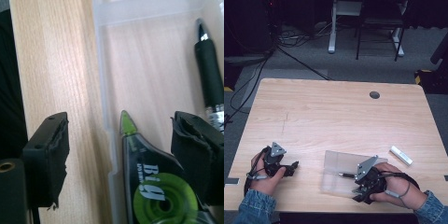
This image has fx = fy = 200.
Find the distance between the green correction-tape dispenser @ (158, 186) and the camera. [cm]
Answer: about 9.8 cm
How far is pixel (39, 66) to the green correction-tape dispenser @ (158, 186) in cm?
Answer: about 10.4 cm
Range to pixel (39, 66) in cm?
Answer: about 13.5 cm
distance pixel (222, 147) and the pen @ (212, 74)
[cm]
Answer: about 6.2 cm
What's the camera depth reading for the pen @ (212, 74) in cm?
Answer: about 11.4 cm
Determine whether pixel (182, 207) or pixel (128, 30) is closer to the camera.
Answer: pixel (182, 207)
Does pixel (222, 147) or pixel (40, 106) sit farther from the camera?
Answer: pixel (40, 106)
